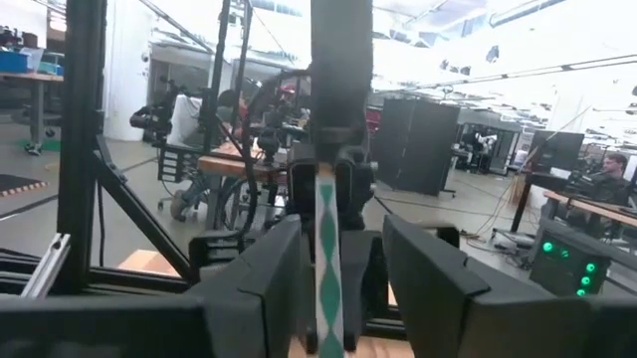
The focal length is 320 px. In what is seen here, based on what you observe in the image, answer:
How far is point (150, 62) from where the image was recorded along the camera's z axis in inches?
178.99

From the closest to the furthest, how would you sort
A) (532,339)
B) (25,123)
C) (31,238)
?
1. (532,339)
2. (31,238)
3. (25,123)

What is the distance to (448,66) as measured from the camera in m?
5.18

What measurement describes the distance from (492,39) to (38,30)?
6.16 meters

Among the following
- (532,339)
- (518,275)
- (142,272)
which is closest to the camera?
(532,339)

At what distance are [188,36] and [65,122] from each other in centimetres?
472.1

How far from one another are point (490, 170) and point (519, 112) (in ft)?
3.22

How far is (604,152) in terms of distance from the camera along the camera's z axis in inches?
133.83

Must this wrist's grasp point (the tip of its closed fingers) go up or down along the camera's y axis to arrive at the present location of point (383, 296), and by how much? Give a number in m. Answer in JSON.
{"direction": "down", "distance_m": 0.064}

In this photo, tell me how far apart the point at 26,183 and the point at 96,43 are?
3496 mm

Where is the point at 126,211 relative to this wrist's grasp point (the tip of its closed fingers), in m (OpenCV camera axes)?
(-0.290, 0.032, 0.362)

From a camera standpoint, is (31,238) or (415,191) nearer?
(31,238)

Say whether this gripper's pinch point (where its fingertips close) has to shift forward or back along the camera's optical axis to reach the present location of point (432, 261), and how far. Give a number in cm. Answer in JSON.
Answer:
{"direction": "back", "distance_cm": 3.5}

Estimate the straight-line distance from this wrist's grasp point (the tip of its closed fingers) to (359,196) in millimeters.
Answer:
148

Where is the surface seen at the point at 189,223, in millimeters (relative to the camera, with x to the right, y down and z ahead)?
(-1105, 400, 2787)

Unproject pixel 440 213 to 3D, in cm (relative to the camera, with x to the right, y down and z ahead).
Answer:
(171.4, 51.1, 452.7)

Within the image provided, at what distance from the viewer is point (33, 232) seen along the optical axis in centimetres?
221.7

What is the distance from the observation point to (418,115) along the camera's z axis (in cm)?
531.7

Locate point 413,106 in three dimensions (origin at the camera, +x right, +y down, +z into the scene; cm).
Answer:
(156.6, -114.6, 530.4)

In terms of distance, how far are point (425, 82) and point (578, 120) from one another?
6.989 ft

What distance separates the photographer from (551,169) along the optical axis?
366.1cm

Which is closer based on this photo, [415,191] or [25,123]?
[25,123]

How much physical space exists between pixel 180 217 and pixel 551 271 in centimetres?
343.3

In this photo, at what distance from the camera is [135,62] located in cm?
440.0

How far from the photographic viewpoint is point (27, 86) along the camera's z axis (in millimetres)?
3702

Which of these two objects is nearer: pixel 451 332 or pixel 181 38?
pixel 451 332

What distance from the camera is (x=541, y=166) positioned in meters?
3.73
